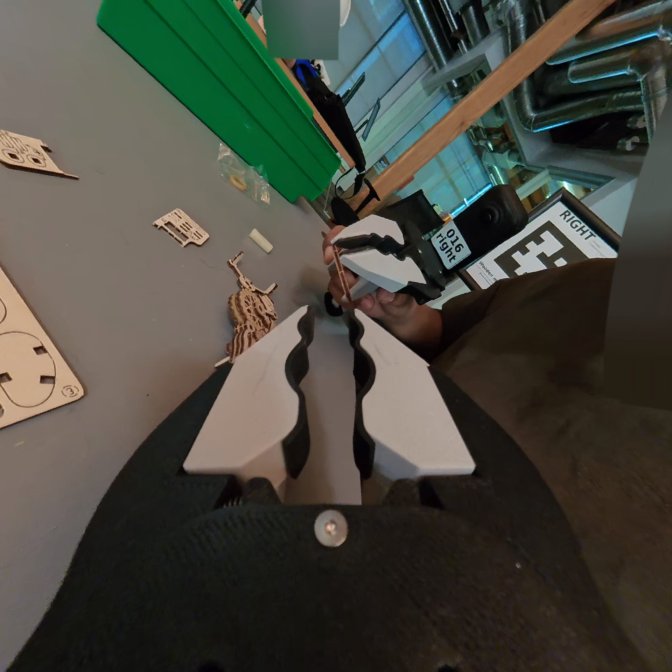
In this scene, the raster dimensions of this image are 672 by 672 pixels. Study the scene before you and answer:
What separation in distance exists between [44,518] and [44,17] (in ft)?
1.16

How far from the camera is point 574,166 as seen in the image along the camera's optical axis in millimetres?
2869

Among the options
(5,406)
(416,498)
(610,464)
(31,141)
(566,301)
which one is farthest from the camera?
(566,301)

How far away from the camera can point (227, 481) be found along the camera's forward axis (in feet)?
0.20

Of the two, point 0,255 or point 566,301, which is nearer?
point 0,255

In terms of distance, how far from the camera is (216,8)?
0.28m

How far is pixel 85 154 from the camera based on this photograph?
0.17 m

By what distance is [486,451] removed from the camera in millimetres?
67

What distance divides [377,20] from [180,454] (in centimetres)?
698.7

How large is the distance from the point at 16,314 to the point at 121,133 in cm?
18.9

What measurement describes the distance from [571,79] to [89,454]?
359.5 cm

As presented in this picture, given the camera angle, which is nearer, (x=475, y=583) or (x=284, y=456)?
(x=475, y=583)

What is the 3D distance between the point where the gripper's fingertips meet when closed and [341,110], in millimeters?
1570

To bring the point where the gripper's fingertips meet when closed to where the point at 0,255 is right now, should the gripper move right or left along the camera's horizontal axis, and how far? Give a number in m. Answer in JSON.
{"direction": "left", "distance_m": 0.134}

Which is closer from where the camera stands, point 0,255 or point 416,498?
point 416,498

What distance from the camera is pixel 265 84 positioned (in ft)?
1.08

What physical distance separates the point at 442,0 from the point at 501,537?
231.12 inches

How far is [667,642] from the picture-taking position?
0.429 ft

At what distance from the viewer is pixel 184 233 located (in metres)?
0.21

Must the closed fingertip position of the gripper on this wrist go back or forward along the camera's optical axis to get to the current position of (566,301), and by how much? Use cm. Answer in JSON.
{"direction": "forward", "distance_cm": 13.7}

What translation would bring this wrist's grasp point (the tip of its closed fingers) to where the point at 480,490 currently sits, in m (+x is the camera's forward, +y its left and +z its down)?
(-0.093, -0.031, 0.047)

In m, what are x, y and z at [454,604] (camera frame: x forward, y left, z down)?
(0.042, -0.018, 0.040)

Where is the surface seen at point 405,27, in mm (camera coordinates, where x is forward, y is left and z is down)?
(4610, -1142, -5050)

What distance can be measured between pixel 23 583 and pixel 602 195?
11.348 ft

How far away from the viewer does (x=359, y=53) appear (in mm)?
4883

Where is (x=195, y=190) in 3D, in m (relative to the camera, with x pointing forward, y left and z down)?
(0.253, 0.126, -0.130)

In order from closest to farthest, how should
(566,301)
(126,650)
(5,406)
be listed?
1. (126,650)
2. (5,406)
3. (566,301)
